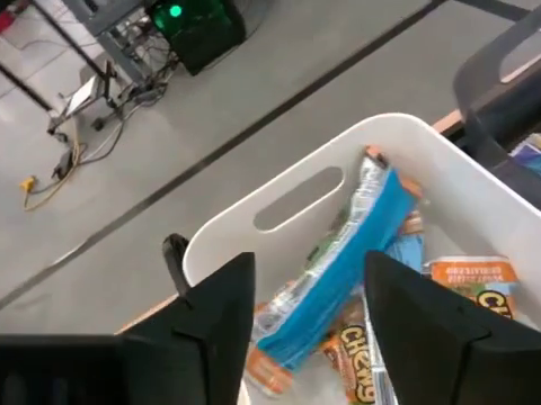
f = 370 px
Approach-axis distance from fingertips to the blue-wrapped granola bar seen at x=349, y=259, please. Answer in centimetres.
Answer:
6.7 centimeters
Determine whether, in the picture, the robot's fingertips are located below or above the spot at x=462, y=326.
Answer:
above
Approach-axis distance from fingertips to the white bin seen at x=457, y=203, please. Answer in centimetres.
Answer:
7.3 centimeters
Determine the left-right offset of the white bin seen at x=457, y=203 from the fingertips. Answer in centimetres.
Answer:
right 7.7 centimeters
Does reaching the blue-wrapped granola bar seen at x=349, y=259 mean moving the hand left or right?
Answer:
right
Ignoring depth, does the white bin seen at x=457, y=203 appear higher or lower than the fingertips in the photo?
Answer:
higher
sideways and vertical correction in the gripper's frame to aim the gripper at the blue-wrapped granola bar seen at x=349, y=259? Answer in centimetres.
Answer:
right 2.6 centimeters, then down 3.2 centimeters
